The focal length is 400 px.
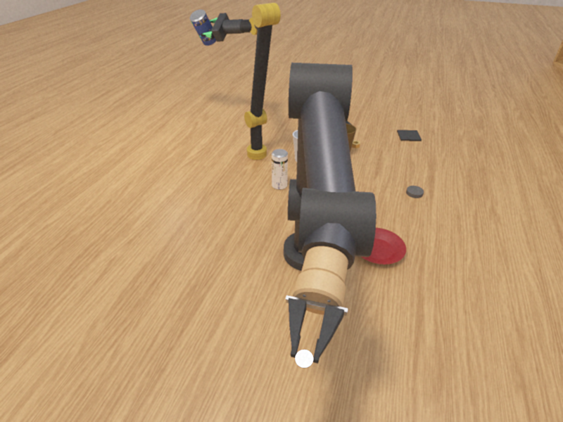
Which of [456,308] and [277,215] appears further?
[277,215]

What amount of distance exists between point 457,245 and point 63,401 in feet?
3.440

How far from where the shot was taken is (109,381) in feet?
2.674

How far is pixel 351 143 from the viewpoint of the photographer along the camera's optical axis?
1498 mm

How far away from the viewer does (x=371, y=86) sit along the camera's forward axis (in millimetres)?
2115

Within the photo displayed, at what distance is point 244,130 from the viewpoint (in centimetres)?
169.9

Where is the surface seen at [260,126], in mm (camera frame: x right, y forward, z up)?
(-76, 1444, 310)

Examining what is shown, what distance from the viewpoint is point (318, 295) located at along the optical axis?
1.751ft

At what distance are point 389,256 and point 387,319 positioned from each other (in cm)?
21.4

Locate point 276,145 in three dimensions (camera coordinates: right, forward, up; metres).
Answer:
(-0.018, 1.596, 0.263)

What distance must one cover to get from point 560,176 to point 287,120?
108.3 centimetres

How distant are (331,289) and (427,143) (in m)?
1.276

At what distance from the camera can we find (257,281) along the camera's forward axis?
103.1cm

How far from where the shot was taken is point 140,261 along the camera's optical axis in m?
1.084

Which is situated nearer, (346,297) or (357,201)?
(357,201)

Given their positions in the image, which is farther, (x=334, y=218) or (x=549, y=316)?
(x=549, y=316)

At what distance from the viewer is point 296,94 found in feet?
2.363
